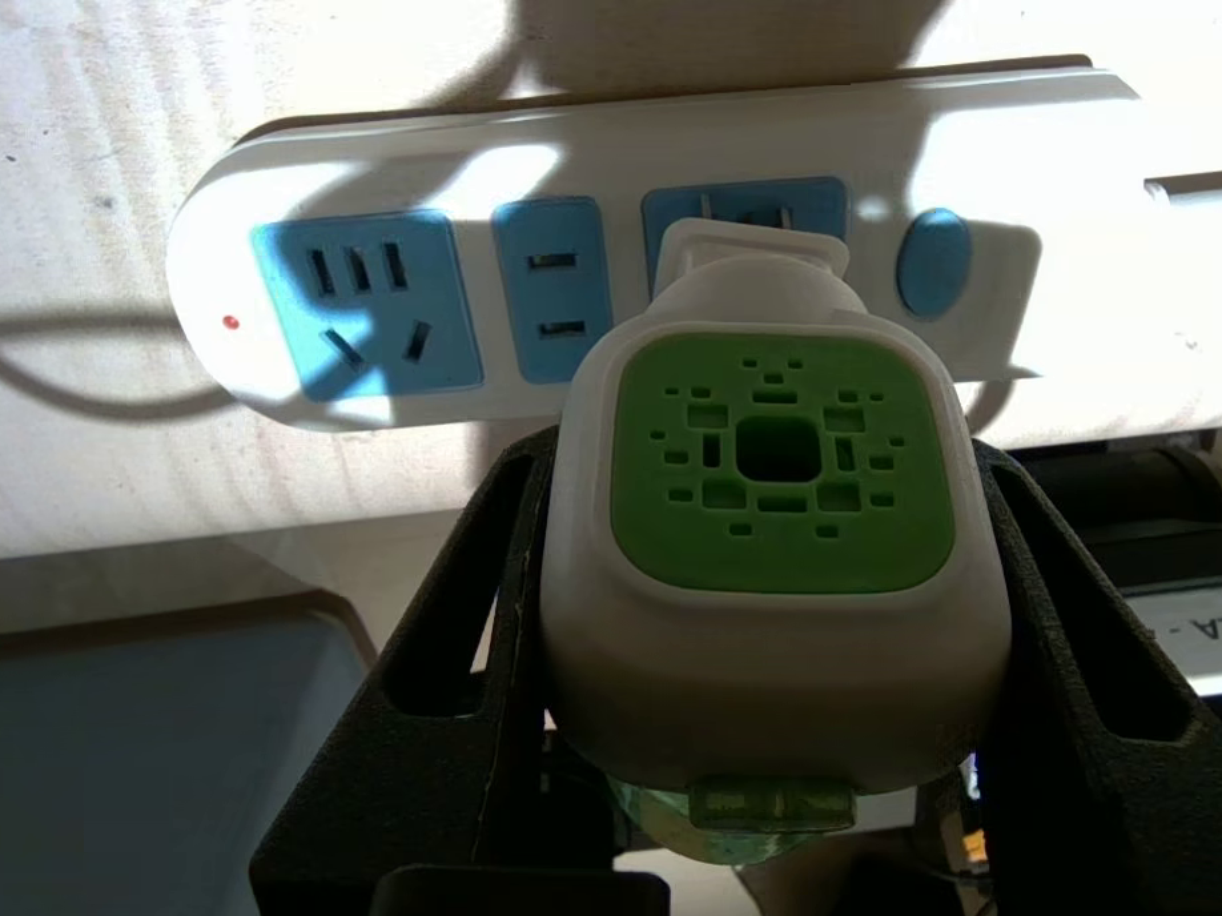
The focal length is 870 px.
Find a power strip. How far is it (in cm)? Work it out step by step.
Position in the image: (410, 257)
Edges: (171, 290), (1149, 214)
Apparent size = √((1149 - 171)² + (290 - 214)²) = 981 px
True size ≈ 18.3 cm
Depth = focal length · true size / apparent size = 870 · 18.3 / 981 = 16.2 cm
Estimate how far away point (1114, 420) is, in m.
0.220
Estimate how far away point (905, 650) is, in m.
0.076
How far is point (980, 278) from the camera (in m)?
0.168
